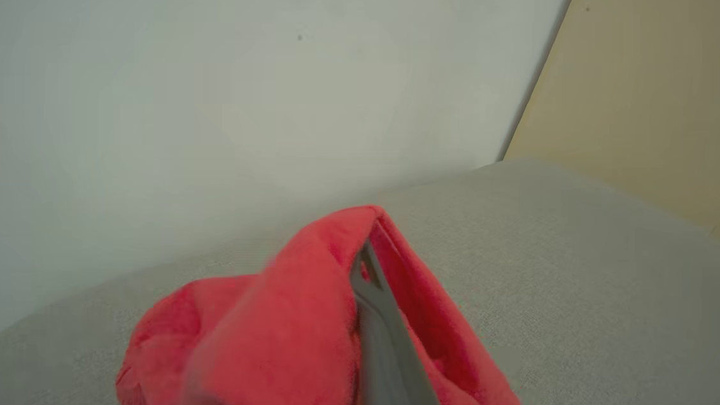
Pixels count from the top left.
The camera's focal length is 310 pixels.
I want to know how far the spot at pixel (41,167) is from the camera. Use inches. 12 in
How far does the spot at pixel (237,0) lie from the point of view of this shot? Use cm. 37 cm
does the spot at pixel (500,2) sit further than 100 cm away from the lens no
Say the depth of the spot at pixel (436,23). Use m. 0.56 m
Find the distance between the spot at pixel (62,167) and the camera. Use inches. 13 in
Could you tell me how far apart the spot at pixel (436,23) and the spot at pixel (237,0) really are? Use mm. 338 mm
